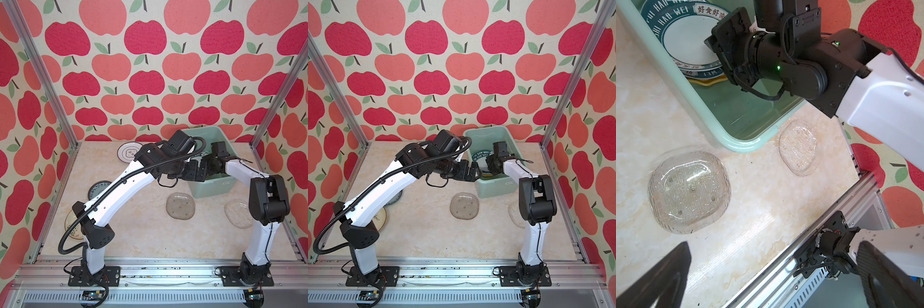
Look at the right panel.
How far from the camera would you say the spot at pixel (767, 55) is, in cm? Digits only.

21.1

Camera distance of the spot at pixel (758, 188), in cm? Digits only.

43.3

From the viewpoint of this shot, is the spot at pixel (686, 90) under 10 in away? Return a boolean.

True

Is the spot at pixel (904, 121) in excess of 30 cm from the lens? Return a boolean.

False

